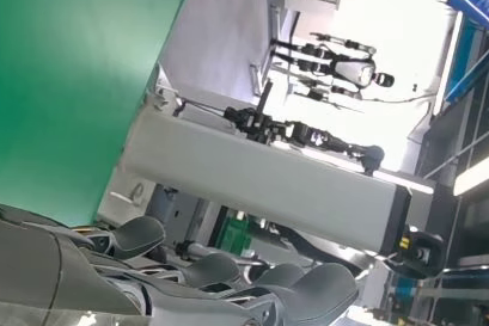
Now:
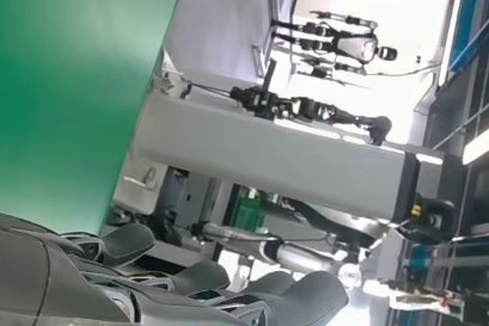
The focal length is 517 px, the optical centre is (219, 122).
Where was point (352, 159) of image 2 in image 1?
[342, 187]
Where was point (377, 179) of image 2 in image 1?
[366, 208]
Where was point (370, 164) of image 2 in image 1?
[360, 193]
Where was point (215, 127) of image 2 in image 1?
[208, 145]
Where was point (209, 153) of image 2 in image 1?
[200, 171]
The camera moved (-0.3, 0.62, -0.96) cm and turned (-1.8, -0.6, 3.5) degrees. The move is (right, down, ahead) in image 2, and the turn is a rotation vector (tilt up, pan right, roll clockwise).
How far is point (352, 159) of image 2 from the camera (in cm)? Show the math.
Same point in image 1: (342, 187)
Lens distortion: small
With the camera's turn undone = (342, 187) rotated by (1.8, 0.6, -3.5) degrees = (351, 163)
Shift in y = 163 - 159 = 4 px, too small to triangulate
Depth by eye ≈ 114.4 cm
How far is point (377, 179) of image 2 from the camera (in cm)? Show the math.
Same point in image 1: (366, 208)
Lens distortion: small
With the camera's turn undone = (366, 208) rotated by (1.8, 0.6, -3.5) degrees = (376, 182)
Shift in y = 182 - 179 = 3 px, too small to triangulate
Depth by eye ≈ 113.7 cm
